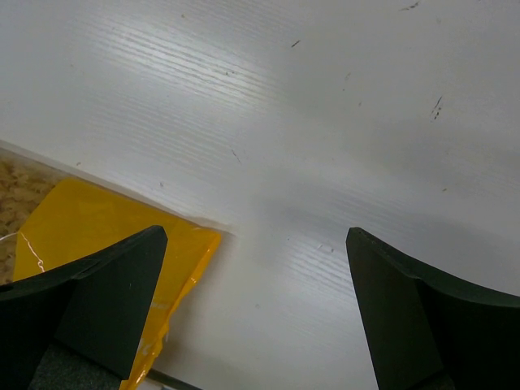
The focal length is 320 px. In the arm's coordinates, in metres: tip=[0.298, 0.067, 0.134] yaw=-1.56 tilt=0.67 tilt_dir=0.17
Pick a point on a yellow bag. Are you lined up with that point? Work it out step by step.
Yellow bag: at (82, 218)
Going straight down, the gripper lands at: (279, 185)
Error right in the picture ≈ -0.157 m
Error up in the picture ≈ -0.024 m
Picture right, in the arm's axes = (cos(yaw), sin(yaw)) = (cos(-1.56), sin(-1.56)) = (0.011, -1.000)
Picture up, in the arm's axes = (-sin(yaw), cos(yaw)) = (1.000, 0.011)
Move = error right × picture right + error up × picture up = -0.157 × (0.011, -1.000) + (-0.024) × (1.000, 0.011) = (-0.026, 0.157) m
Goal = tip + move = (0.298, 0.067) + (-0.026, 0.157) = (0.272, 0.224) m
Distance to move = √((-0.026)² + 0.157²) = 0.159 m
Lined up (within 0.02 m)? 0.159 ≥ 0.02, so no
